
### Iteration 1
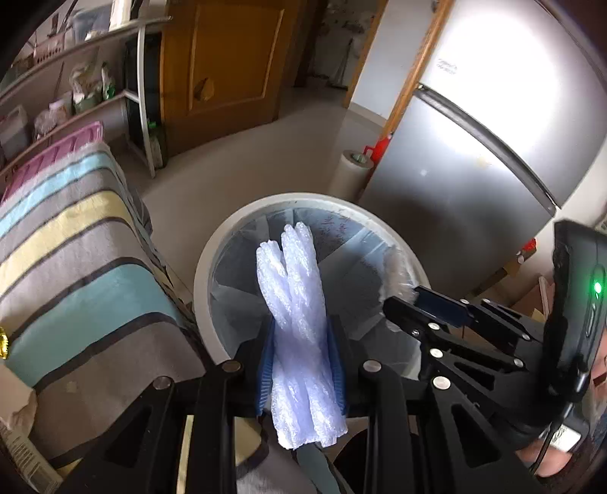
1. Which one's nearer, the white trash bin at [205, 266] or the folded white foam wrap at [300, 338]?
the folded white foam wrap
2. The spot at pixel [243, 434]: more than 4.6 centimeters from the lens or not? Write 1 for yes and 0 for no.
1
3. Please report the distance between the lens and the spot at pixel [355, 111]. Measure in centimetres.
202.2 centimeters

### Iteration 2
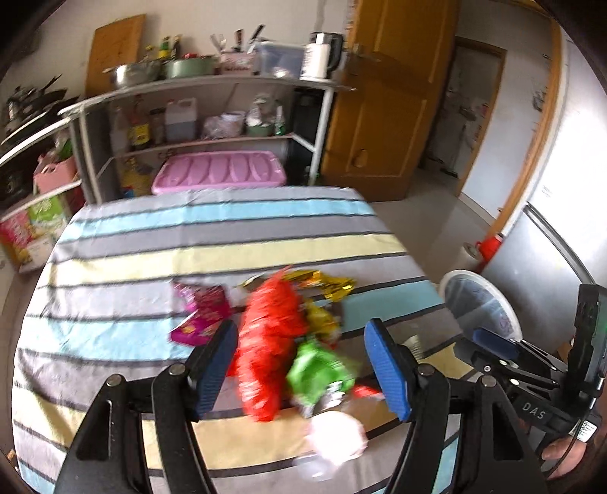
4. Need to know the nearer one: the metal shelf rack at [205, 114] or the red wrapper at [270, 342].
the red wrapper

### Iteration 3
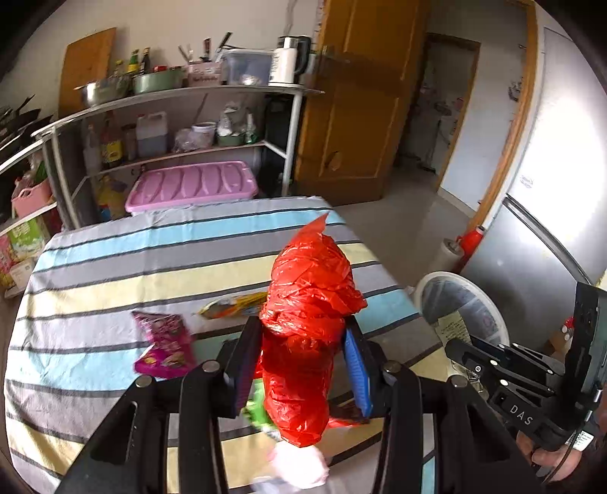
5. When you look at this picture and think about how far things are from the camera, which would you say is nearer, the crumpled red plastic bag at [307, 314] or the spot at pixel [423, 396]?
the spot at pixel [423, 396]
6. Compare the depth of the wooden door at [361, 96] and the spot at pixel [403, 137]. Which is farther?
the spot at pixel [403, 137]
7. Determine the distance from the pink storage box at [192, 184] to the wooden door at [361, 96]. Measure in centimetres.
100.3 centimeters
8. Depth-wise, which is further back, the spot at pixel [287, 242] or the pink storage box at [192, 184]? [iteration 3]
the pink storage box at [192, 184]
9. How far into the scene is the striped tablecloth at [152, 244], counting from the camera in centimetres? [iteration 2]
27.5 centimeters
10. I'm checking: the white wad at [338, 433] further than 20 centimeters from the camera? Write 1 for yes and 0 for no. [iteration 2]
0
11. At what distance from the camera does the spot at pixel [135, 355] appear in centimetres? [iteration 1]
10.3 centimeters
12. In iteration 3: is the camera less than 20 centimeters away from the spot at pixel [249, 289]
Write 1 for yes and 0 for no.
0
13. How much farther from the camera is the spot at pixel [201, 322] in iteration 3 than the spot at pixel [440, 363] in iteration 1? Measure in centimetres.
13.9 centimeters
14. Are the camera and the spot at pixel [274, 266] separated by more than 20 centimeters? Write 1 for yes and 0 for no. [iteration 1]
0
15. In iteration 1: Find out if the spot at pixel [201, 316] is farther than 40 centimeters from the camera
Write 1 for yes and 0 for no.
0
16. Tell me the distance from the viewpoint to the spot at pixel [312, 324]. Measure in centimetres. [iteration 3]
10.1 centimeters
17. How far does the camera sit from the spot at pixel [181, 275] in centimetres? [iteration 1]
67.5 centimeters
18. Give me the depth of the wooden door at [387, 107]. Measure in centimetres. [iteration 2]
104.5 centimeters
